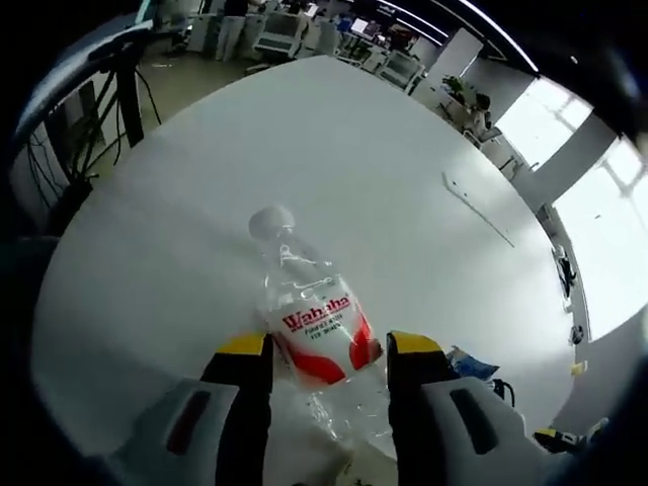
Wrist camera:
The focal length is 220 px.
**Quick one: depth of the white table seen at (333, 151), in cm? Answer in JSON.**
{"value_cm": 26.7}

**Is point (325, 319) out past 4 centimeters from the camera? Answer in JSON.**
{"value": true}

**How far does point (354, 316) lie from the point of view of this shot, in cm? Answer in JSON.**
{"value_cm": 10.5}

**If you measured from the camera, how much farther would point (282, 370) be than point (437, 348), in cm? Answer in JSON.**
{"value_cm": 4.7}

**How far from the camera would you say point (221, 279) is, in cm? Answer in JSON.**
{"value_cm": 14.2}

